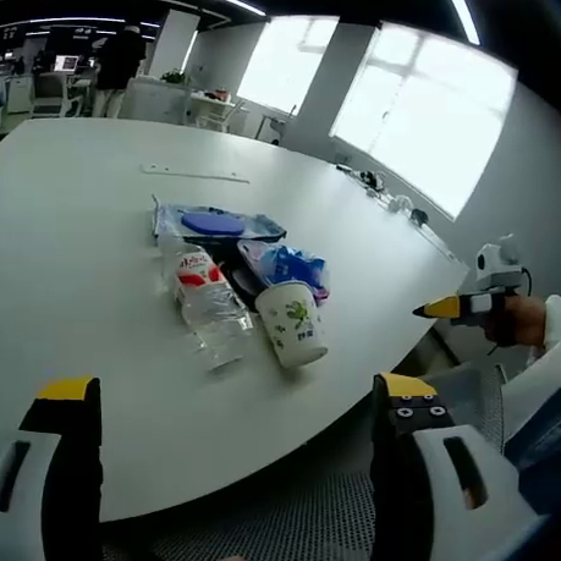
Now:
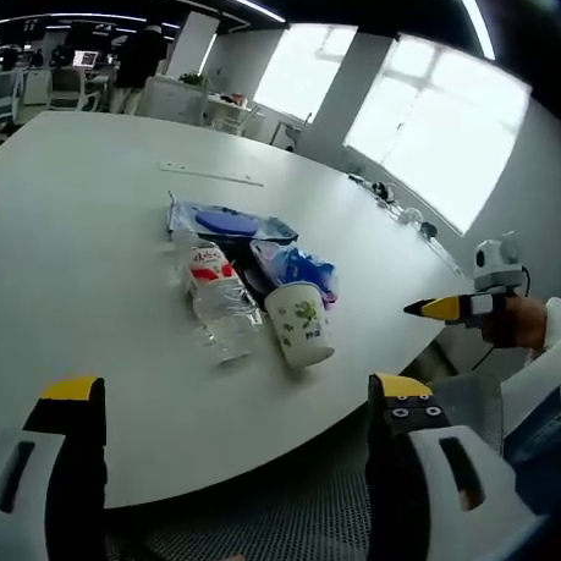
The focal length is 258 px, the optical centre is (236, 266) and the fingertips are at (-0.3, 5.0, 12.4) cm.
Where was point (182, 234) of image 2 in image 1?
[168, 238]
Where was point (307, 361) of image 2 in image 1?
[300, 361]
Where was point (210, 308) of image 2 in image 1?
[199, 314]
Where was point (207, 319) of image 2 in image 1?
[196, 325]
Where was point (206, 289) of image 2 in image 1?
[194, 294]
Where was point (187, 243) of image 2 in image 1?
[173, 249]
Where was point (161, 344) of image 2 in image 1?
[152, 352]
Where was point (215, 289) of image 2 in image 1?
[203, 294]
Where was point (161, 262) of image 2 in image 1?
[149, 268]
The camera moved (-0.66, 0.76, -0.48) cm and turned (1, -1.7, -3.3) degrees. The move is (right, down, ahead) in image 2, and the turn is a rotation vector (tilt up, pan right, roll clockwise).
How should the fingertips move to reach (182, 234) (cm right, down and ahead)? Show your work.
Match in image 1: (168, 238)
Lens distortion: small
Corrected for the turn = (168, 238) rotated by (-1, 1.7, 3.3) degrees = (178, 239)
Parallax in y = 239 - 234 = 5 px, too small to triangulate
Depth by eye ~ 33.4 cm
Right of the camera = (x - centre x) * depth / focal length = (182 - 236) * 33.4 / 258 = -7.0 cm
Down from the camera = (y - centre y) * depth / focal length = (234 - 266) * 33.4 / 258 = -4.1 cm
From the fingertips = (right, down, depth) - fingertips = (-7.0, -4.1, 33.4) - (-0.3, 5.0, 12.4) = (-6.7, -9.1, 21.0) cm
Would closing now pinch that exact spot? no
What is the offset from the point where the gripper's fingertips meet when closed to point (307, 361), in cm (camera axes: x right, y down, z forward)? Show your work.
Match in image 1: (300, 361)
Lens distortion: small
Corrected for the turn = (300, 361) rotated by (-1, 1.7, 3.3) degrees = (303, 371)
Parallax in y = 371 - 361 = 10 px
Pixels from centre = 371 - 266 = 105 px
Depth = (focal length * move down - pixels from centre * move ahead) / parallax = (258 * 0.76 - 105 * (-0.48)) / 10 = (196.08 - (-50.4)) / 10 = 246.48 / 10 = 24.6 cm
Right of the camera ~ 7.3 cm
Down from the camera ~ 9.8 cm
From the fingertips = (right, down, depth) - fingertips = (7.3, 9.8, 24.6) - (-0.3, 5.0, 12.4) = (7.6, 4.8, 12.2) cm
Would closing now pinch that exact spot? no
